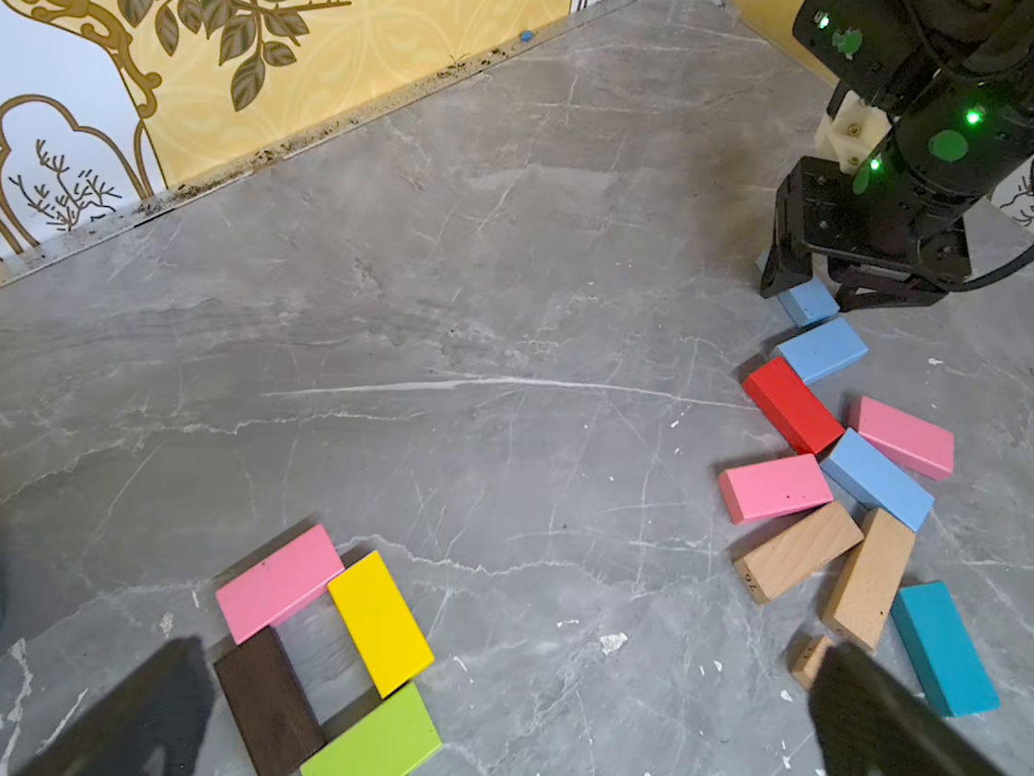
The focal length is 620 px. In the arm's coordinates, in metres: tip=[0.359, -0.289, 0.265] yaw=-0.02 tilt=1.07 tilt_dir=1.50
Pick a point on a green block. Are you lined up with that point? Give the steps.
Green block: at (386, 744)
Going straight down, the gripper lands at: (449, 744)
Offset right in the picture ~ -0.030 m
Offset up in the picture ~ -0.001 m
Picture right, in the arm's axes = (cos(yaw), sin(yaw)) = (cos(-0.02), sin(-0.02)) = (1.000, -0.020)
Picture up, in the arm's axes = (-sin(yaw), cos(yaw)) = (0.020, 1.000)
Move = offset right * picture right + offset up * picture up = -0.030 * (1.000, -0.020) + (-0.001) * (0.020, 1.000) = (-0.030, 0.000) m
New position = tip + move = (0.359, -0.289) + (-0.030, 0.000) = (0.329, -0.289) m
Distance to move = sqrt((-0.030)**2 + 0.000**2) = 0.030 m
Lined up (within 0.02 m)? 0.030 >= 0.02, so no
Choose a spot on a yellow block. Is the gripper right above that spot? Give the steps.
Yellow block: at (367, 598)
Going straight down, the gripper lands at: (449, 744)
Offset right in the picture ~ -0.045 m
Offset up in the picture ~ 0.059 m
Picture right, in the arm's axes = (cos(yaw), sin(yaw)) = (cos(-0.02), sin(-0.02)) = (1.000, -0.020)
Picture up, in the arm's axes = (-sin(yaw), cos(yaw)) = (0.020, 1.000)
Move = offset right * picture right + offset up * picture up = -0.045 * (1.000, -0.020) + 0.059 * (0.020, 1.000) = (-0.044, 0.060) m
New position = tip + move = (0.359, -0.289) + (-0.044, 0.060) = (0.315, -0.229) m
Distance to move = sqrt((-0.044)**2 + 0.060**2) = 0.074 m
Lined up (within 0.02 m)? 0.074 >= 0.02, so no
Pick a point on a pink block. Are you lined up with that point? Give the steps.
Pink block: at (274, 589)
Going straight down, the gripper lands at: (449, 744)
Offset right in the picture ~ -0.093 m
Offset up in the picture ~ 0.062 m
Picture right, in the arm's axes = (cos(yaw), sin(yaw)) = (cos(-0.02), sin(-0.02)) = (1.000, -0.020)
Picture up, in the arm's axes = (-sin(yaw), cos(yaw)) = (0.020, 1.000)
Move = offset right * picture right + offset up * picture up = -0.093 * (1.000, -0.020) + 0.062 * (0.020, 1.000) = (-0.092, 0.064) m
New position = tip + move = (0.359, -0.289) + (-0.092, 0.064) = (0.267, -0.225) m
Distance to move = sqrt((-0.092)**2 + 0.064**2) = 0.112 m
Lined up (within 0.02 m)? 0.112 >= 0.02, so no
